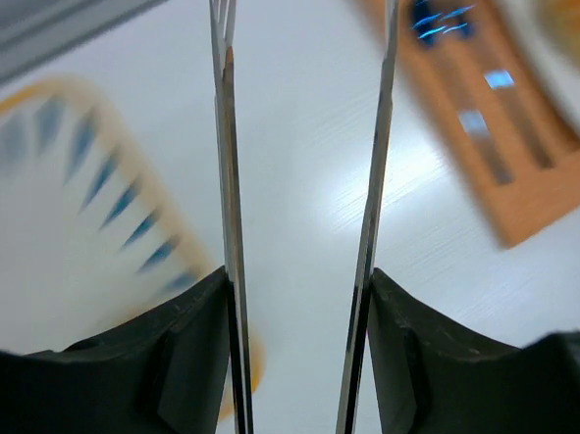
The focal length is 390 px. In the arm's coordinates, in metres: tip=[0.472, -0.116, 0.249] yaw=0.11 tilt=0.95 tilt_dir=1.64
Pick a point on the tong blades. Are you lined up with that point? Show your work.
Tong blades: pixel (228, 187)
Going straight down, the gripper lands at: (295, 263)
Gap right in the image ~ -0.065 m
Gap up in the image ~ 0.075 m
Image right, in the arm's axes = (cos(yaw), sin(yaw)) = (cos(0.11), sin(0.11)) = (0.994, 0.110)
Image up, in the arm's axes = (-sin(yaw), cos(yaw)) = (-0.110, 0.994)
Move = gap right * image right + gap up * image up = -0.065 * (0.994, 0.110) + 0.075 * (-0.110, 0.994) = (-0.073, 0.067) m
Goal = tip + move = (0.472, -0.116) + (-0.073, 0.067) = (0.399, -0.049) m
Distance to move = sqrt((-0.073)**2 + 0.067**2) = 0.099 m
Lined up (within 0.02 m)? 0.099 >= 0.02, so no
